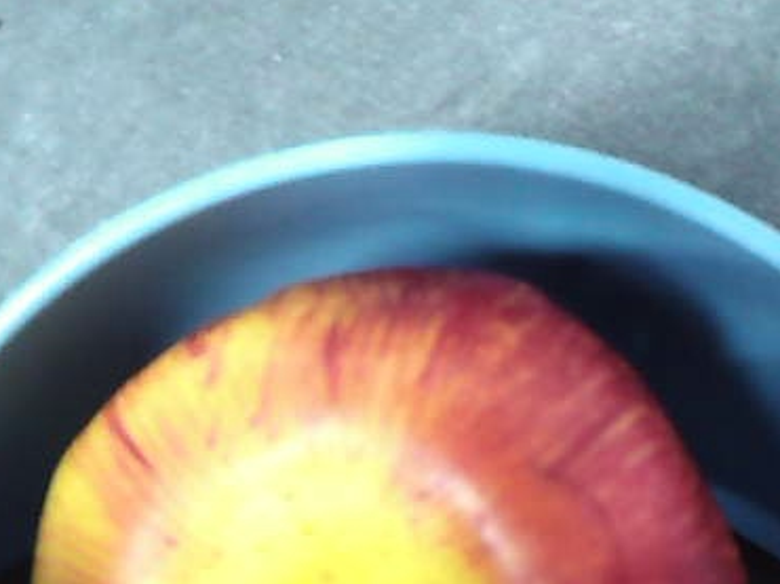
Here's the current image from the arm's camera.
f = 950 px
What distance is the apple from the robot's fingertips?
Around 1.9 in, I'd say.
